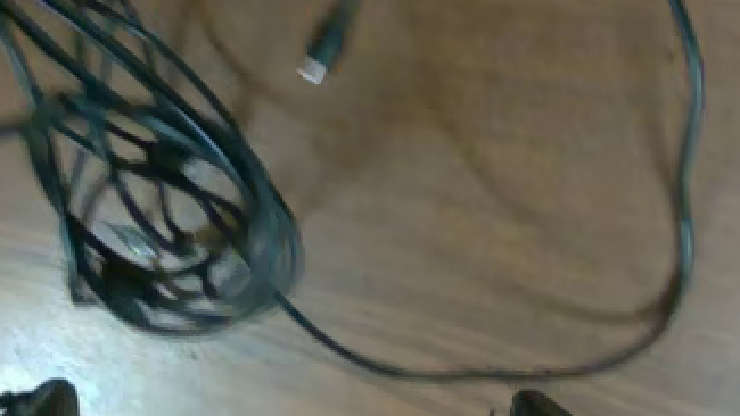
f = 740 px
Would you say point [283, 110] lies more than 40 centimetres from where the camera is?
no

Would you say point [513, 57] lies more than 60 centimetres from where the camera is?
no

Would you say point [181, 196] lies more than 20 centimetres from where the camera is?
yes

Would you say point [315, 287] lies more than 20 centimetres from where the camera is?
yes

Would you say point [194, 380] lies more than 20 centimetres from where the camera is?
yes

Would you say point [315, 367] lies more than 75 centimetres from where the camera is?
no

